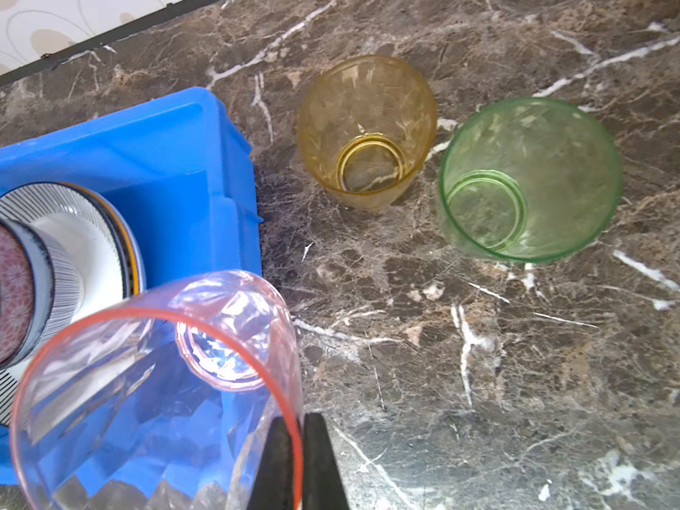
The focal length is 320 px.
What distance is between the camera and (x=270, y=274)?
294 millimetres

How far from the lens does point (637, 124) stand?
26.5cm

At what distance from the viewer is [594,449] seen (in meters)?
0.251

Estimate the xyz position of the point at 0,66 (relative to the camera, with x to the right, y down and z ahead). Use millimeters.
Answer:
(-465, -242, 383)

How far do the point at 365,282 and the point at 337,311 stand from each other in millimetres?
33

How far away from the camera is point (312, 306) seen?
0.286 m

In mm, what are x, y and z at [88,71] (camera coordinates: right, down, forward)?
(-300, -205, 346)

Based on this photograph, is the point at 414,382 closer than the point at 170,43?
Yes

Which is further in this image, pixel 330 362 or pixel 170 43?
pixel 170 43

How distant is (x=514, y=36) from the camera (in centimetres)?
28.3

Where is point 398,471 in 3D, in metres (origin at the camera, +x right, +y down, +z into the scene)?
(0.044, 0.159, 0.266)

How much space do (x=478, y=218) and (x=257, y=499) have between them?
25.4 centimetres

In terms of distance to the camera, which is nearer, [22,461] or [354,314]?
[22,461]

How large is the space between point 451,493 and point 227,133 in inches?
11.74

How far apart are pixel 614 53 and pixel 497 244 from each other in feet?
0.525

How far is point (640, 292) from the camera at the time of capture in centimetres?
25.6

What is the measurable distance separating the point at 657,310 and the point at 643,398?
0.056 m

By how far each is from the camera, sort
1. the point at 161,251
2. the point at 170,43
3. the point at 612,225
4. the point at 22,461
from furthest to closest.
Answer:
the point at 170,43
the point at 161,251
the point at 612,225
the point at 22,461

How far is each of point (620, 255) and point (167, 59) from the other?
0.443m

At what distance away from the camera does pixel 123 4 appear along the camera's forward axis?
1.150ft

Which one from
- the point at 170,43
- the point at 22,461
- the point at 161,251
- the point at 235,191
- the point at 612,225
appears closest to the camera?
the point at 22,461

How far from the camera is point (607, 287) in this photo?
0.259 metres

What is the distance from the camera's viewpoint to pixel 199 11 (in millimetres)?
331
